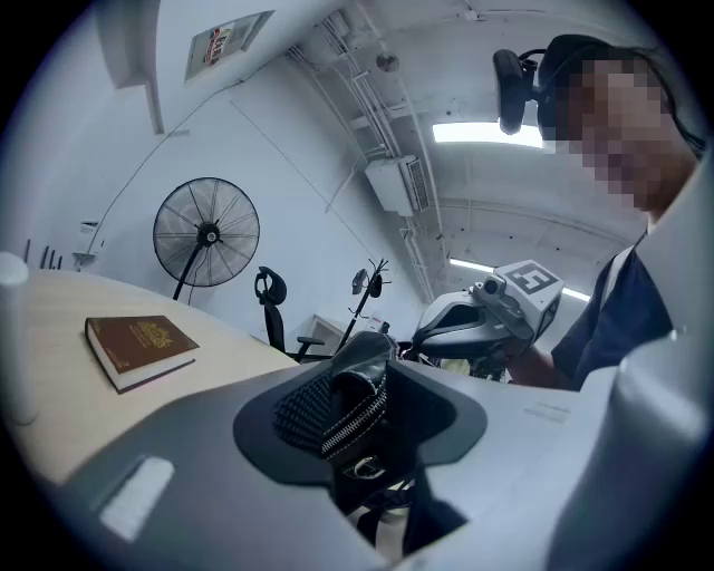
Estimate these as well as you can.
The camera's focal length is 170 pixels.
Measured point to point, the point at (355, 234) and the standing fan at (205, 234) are 6.6 feet apart.
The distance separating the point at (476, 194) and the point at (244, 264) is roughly 10.4 feet.
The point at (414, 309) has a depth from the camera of 18.5 feet.
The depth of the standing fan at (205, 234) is 3.0 feet.
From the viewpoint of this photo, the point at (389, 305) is 13.3 feet away.
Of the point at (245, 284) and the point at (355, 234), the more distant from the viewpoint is the point at (355, 234).
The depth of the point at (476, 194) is 7.1 feet.
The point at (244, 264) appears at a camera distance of 3.8 feet.
